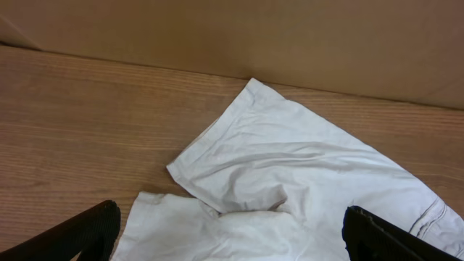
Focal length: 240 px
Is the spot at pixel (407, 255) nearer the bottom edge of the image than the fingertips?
yes
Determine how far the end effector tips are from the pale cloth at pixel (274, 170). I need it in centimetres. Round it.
approx 37 cm
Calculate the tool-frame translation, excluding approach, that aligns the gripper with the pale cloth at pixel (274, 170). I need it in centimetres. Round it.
right: 8 cm and down: 19 cm
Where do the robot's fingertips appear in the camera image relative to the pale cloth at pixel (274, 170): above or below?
below
